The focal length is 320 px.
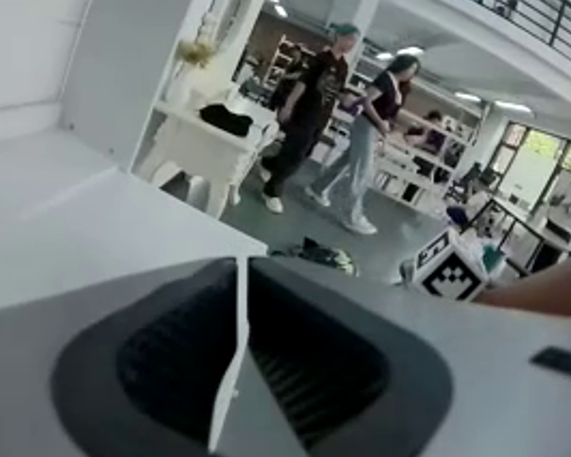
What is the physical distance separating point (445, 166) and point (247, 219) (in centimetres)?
353.8

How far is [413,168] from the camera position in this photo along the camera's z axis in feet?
15.237

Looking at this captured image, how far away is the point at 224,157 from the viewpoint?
1.279 meters

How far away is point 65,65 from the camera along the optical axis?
1.830 ft

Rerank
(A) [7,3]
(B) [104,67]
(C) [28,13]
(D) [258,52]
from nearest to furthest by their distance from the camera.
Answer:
(A) [7,3], (C) [28,13], (B) [104,67], (D) [258,52]

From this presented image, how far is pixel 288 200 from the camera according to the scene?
118.33 inches

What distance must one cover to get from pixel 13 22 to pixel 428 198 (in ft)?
17.020

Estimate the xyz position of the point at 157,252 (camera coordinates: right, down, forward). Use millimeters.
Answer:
(-221, 50, 561)

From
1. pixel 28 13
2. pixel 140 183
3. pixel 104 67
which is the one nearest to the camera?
pixel 28 13

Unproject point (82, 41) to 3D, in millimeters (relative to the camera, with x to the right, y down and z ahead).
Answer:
(-450, -384, 538)

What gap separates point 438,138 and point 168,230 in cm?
487.7

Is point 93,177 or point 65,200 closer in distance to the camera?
point 65,200

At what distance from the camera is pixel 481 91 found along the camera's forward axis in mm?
4763

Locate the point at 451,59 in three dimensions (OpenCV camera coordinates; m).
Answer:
(2.679, -2.400, 4.311)

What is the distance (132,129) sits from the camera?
632 millimetres

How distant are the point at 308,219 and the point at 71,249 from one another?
8.225ft

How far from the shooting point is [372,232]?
3.313 meters

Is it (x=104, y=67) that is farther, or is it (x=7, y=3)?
(x=104, y=67)

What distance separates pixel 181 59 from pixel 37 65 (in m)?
0.746

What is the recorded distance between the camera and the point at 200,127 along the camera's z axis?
1.222 meters

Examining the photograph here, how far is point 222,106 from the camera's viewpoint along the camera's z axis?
1460 mm

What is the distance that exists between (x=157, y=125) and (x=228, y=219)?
1.075 meters

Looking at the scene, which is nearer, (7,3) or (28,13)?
(7,3)
